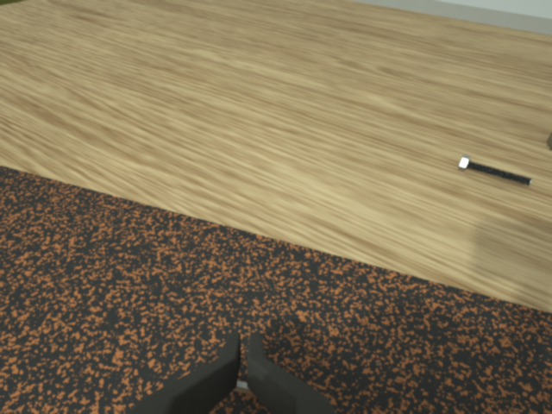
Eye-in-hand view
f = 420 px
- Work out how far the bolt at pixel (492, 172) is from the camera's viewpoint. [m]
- The depth is 0.270 m.
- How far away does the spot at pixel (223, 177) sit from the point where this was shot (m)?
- Looks like 0.268 m.
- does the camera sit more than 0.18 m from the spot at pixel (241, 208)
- yes
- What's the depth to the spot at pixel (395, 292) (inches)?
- Maybe 7.7 in.
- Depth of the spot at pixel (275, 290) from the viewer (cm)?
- It's 19.5 cm away.
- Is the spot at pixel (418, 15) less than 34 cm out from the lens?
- no
